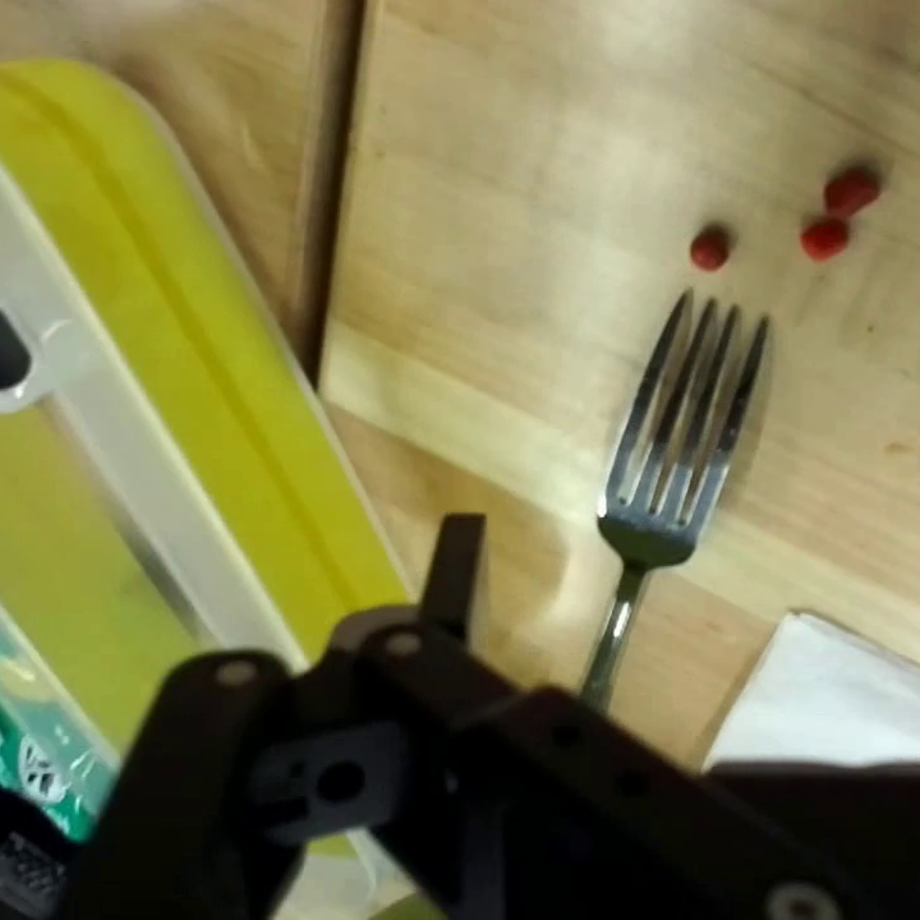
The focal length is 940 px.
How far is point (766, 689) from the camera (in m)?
0.256
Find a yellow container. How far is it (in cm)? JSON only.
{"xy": [226, 422], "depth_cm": 21.4}
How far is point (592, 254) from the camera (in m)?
0.205
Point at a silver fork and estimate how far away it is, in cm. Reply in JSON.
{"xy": [654, 530], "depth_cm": 23.0}
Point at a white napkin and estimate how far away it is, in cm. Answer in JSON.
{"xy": [877, 697], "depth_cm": 24.3}
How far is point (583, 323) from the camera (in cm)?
21.5
